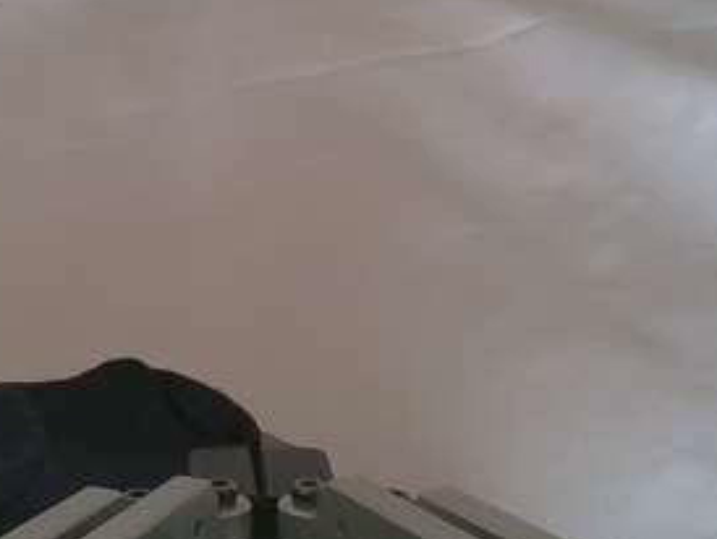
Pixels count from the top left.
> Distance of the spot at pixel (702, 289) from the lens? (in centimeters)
31.0
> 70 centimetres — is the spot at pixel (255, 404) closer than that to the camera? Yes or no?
Yes.
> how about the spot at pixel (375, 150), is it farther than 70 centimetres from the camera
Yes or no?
No.
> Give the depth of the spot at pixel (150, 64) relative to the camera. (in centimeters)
51.3
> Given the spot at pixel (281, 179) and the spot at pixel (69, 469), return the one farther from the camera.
spot at pixel (281, 179)
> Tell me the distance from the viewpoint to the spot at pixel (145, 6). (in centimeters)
58.6
